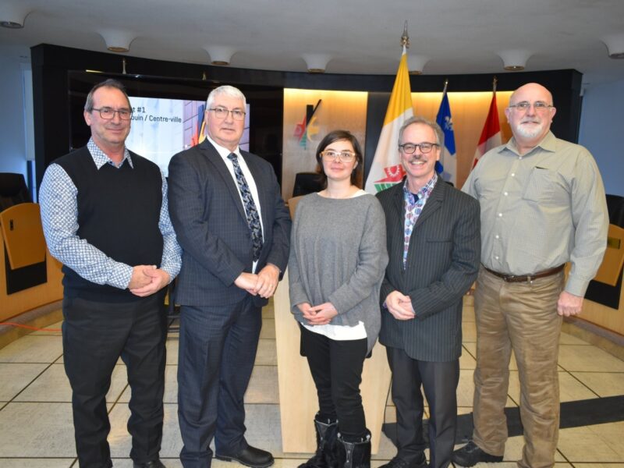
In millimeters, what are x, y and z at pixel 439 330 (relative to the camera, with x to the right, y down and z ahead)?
(531, 401, 2090)

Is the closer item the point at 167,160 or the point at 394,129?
the point at 394,129

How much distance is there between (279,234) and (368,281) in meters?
0.50

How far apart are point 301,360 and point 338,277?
66 centimetres

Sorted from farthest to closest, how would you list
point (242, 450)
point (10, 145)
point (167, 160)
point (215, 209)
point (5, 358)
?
point (10, 145) > point (167, 160) > point (5, 358) > point (242, 450) > point (215, 209)

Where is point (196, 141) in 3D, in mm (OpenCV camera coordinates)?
(-1486, -1194, 6484)

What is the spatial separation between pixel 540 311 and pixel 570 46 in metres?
5.14

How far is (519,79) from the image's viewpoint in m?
7.95

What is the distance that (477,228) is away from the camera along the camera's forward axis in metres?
2.07

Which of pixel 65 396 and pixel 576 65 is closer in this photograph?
pixel 65 396

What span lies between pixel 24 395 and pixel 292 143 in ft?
21.6

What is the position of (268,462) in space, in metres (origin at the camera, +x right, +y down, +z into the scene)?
(-0.21, 1.12, 2.47)

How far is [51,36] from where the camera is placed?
6301mm

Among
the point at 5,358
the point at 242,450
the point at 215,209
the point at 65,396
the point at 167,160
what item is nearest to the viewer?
the point at 215,209

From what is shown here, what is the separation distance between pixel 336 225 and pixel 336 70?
6.68 metres

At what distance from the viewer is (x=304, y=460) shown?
2.55m

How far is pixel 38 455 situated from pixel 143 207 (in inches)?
56.9

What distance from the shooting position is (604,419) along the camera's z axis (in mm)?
3039

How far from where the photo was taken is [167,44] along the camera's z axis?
6633 mm

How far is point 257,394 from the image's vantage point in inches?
131

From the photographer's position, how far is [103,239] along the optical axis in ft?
6.61

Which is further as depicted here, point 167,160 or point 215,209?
point 167,160

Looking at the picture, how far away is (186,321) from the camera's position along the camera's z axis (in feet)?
7.16
